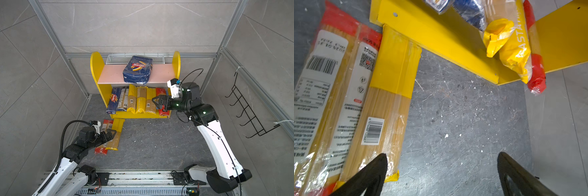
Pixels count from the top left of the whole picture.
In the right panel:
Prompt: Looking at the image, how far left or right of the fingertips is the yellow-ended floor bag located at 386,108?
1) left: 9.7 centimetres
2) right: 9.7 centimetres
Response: 1)

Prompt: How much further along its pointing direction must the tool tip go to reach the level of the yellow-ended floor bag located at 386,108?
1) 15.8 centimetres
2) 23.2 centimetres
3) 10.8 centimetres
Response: 3)

